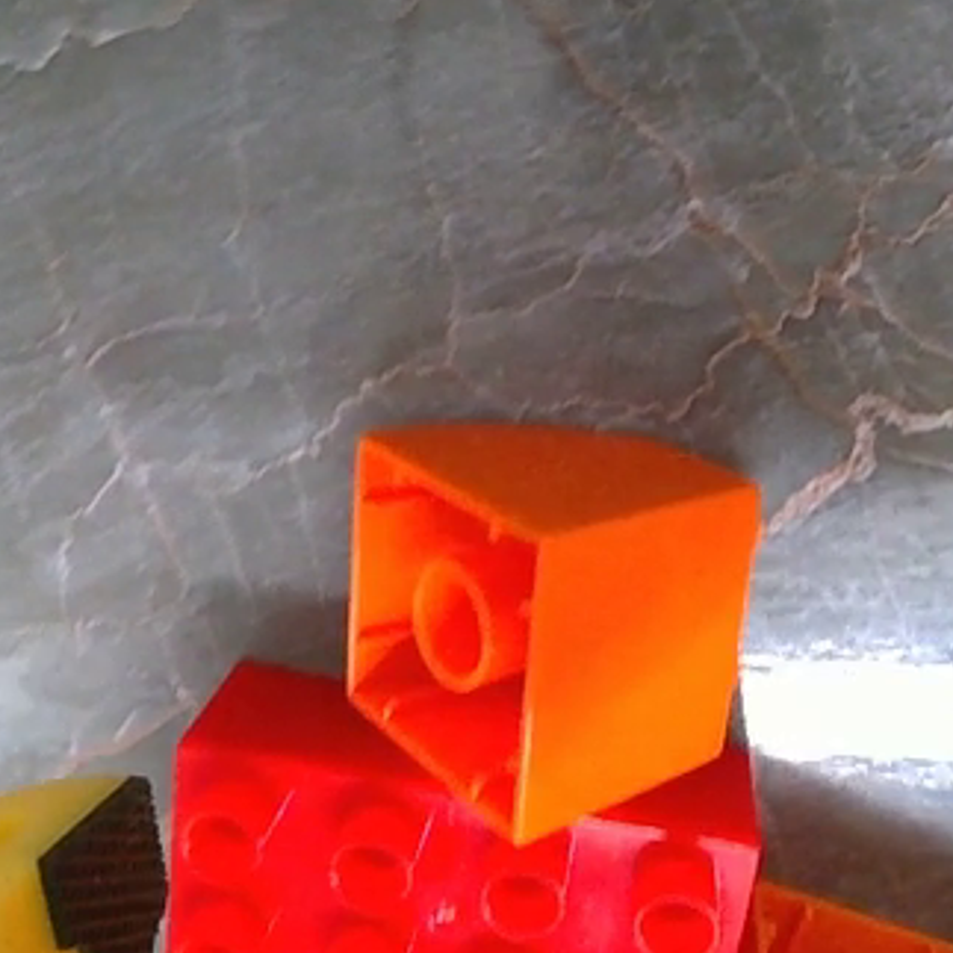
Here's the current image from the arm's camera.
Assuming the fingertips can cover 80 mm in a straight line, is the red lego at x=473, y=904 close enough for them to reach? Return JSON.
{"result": true}
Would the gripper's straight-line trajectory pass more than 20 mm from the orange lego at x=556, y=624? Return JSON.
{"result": false}
